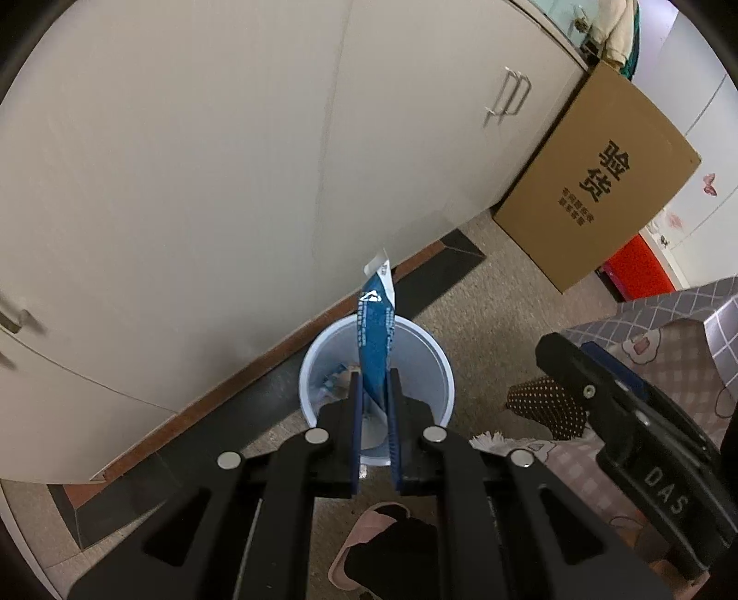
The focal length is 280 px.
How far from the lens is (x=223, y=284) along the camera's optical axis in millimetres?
321

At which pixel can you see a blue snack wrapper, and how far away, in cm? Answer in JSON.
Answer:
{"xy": [376, 333], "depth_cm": 13.4}

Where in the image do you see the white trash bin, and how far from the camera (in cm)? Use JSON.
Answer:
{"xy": [443, 365], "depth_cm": 45.9}

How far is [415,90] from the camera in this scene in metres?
0.257

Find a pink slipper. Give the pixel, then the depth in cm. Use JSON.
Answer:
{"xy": [371, 526], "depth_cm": 48.1}

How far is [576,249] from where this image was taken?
84.0 centimetres

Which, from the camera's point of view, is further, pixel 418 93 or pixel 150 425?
pixel 150 425

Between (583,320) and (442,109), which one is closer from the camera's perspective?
(442,109)

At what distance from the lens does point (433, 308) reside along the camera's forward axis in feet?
2.684

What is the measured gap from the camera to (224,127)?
163 millimetres

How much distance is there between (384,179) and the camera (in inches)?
15.13

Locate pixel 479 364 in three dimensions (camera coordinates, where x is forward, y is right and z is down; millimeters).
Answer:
(772, 315, 164)

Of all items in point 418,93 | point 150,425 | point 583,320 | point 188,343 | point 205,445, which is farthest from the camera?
point 583,320

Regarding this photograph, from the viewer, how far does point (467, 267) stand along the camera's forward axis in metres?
0.918

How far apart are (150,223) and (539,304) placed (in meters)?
1.109

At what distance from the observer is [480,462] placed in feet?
0.207

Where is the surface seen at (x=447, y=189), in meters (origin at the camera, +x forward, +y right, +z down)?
(0.571, 0.167, -0.261)

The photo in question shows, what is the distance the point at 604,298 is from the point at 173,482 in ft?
6.001

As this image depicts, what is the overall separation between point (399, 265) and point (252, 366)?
0.502 meters

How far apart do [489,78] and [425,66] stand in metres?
0.166
